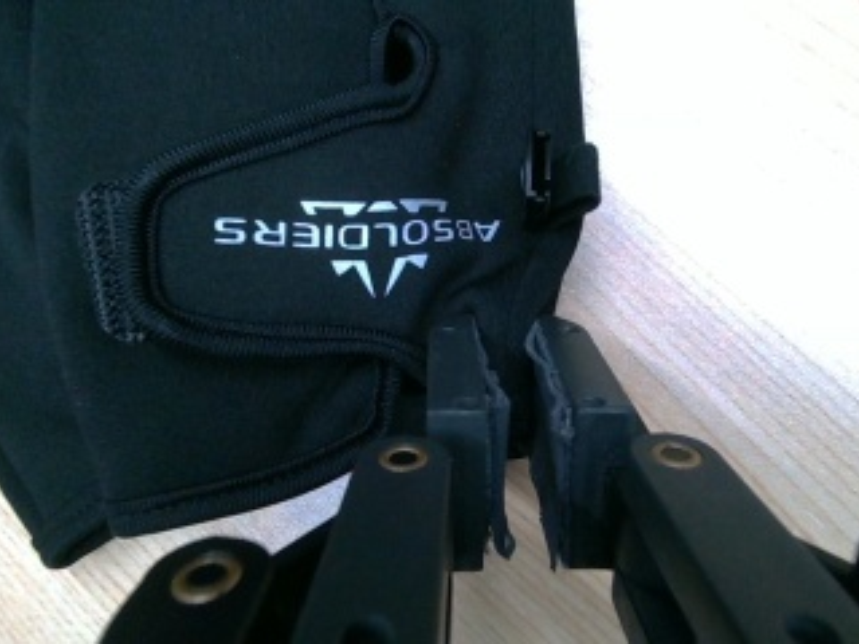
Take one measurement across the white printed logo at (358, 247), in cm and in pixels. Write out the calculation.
Real size ≈ 1.1 cm
Edge pixels: (357, 203), (359, 284)
Size in pixels = √((359 - 357)² + (284 - 203)²) = 81 px
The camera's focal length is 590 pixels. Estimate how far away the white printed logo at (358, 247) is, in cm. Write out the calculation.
Distance = focal length × real size / size in pixels = 590 × 1.1 / 81 = 8.0 cm
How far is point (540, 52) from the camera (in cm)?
9.2
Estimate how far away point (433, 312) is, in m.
0.091
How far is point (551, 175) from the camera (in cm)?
9.2
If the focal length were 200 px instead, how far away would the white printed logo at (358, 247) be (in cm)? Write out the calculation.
Distance = focal length × real size / size in pixels = 200 × 1.1 / 81 = 2.7 cm
